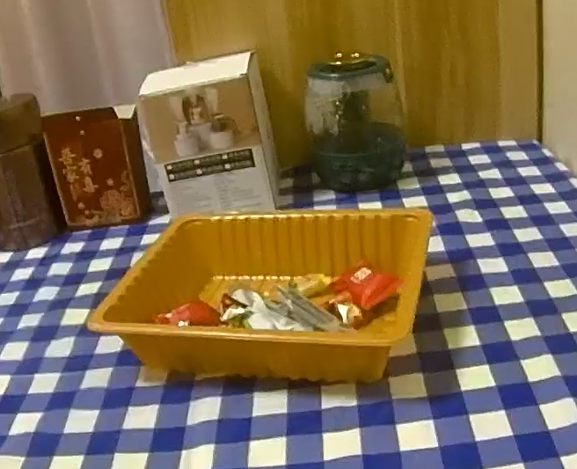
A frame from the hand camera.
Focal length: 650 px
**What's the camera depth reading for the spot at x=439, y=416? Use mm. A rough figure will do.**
469 millimeters

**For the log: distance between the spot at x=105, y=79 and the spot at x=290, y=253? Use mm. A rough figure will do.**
1288 millimeters

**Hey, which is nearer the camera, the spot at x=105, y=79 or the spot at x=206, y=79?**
The spot at x=206, y=79

